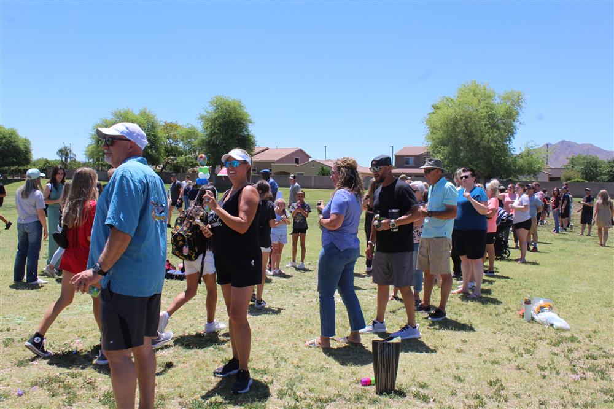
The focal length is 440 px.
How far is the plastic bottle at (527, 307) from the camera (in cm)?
612.9
